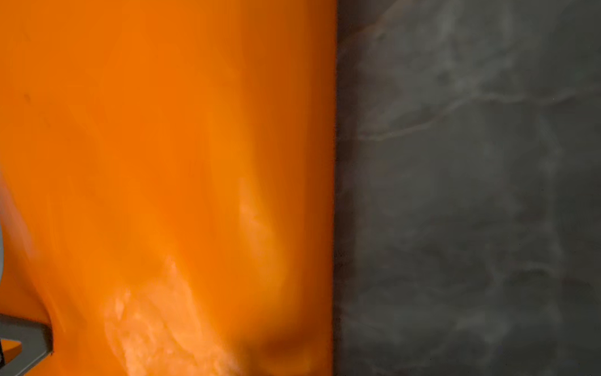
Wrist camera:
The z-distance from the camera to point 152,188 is 8.7 cm.
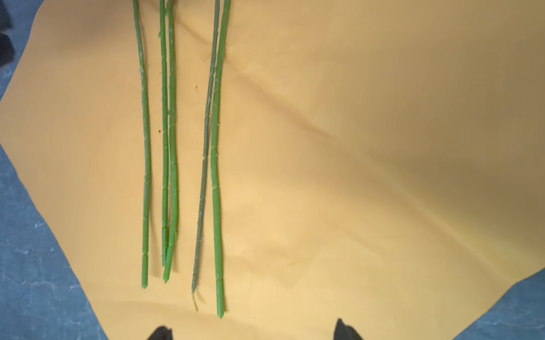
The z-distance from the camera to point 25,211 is 34.6 cm.
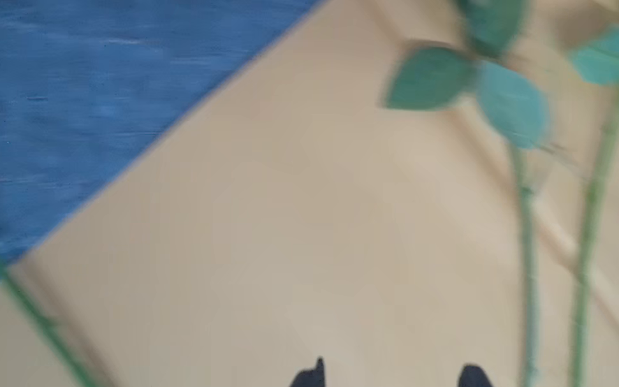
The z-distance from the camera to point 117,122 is 21.7 cm.
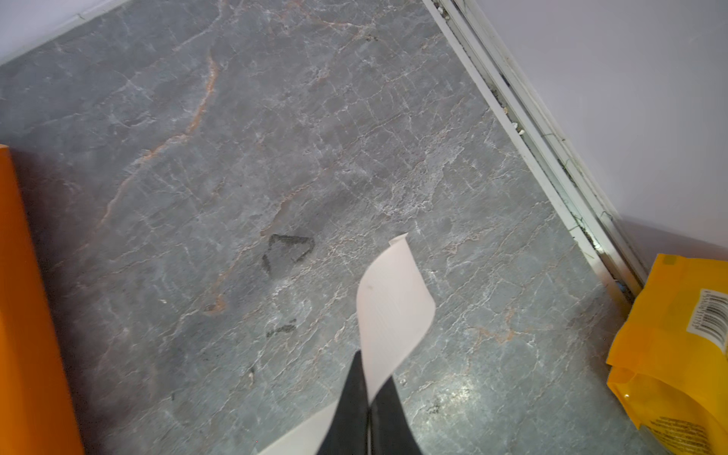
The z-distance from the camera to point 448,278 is 23.0 cm.
